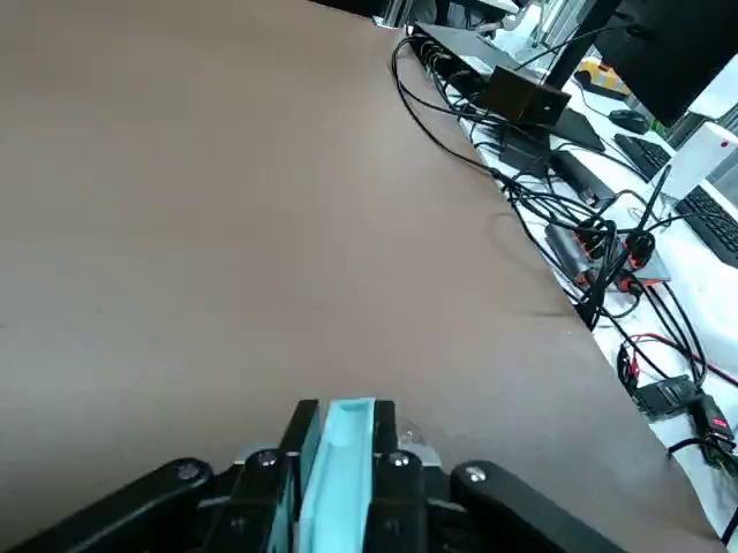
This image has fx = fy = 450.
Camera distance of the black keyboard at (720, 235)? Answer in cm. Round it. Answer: ~87 cm.
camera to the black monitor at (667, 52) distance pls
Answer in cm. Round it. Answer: ~79 cm.
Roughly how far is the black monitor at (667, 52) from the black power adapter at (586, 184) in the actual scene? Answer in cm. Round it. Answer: ~28 cm.
